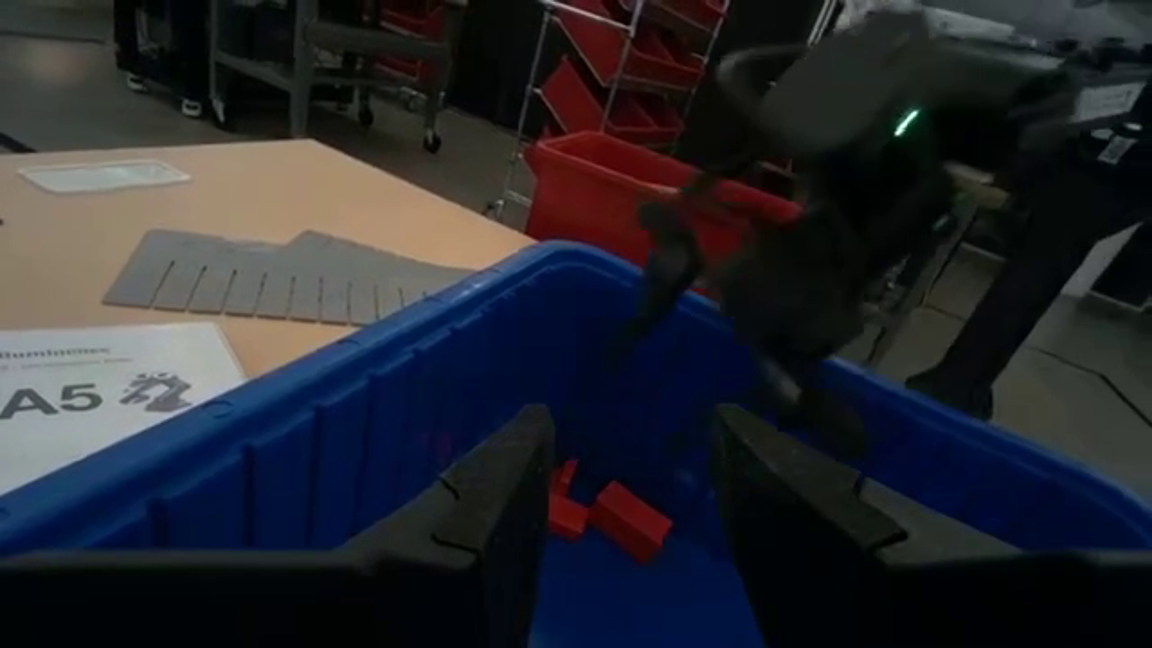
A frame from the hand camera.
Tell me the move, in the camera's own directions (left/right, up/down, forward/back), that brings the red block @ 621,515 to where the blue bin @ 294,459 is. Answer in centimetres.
left by 14.4; up by 9.6; back by 23.3
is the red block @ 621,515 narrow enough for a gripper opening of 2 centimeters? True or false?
false
